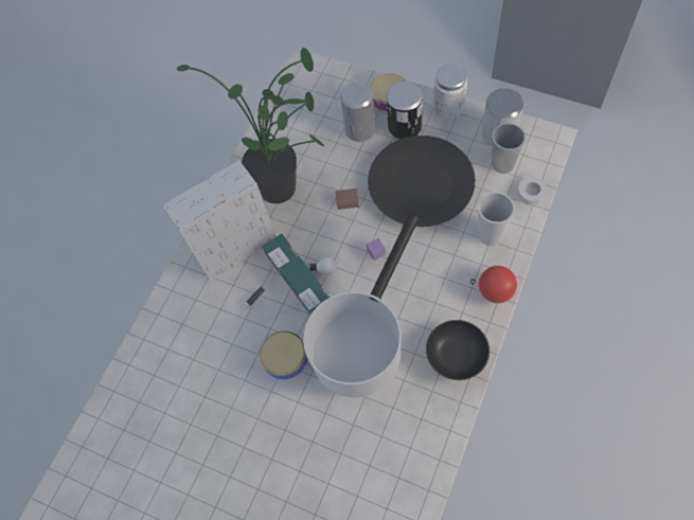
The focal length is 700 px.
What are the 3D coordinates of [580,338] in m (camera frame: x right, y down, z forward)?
(0.719, 0.242, 2.150)

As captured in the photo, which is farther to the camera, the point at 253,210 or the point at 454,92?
the point at 454,92

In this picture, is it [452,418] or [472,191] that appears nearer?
[452,418]

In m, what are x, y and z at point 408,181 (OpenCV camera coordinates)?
(0.127, -0.162, 1.456)

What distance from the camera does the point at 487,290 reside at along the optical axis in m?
1.284

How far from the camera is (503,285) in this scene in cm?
127.4

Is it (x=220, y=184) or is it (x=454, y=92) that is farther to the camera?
(x=454, y=92)

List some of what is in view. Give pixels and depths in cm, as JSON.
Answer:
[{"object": "box", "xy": [296, 272], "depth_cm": 134.8}, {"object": "cup", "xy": [509, 140], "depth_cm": 142.2}, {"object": "pot", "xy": [358, 334], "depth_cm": 131.9}, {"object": "can", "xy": [501, 111], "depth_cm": 138.4}]

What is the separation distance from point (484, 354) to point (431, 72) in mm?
1638

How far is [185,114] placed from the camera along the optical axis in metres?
2.651

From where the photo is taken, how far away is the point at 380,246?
1.369 meters

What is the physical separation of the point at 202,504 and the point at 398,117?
0.823 m

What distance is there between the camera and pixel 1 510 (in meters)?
2.074

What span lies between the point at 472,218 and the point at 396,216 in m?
0.152

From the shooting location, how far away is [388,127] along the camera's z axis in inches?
59.41

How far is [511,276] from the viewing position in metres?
1.283

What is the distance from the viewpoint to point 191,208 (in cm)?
122.8

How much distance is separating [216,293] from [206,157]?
4.196 ft
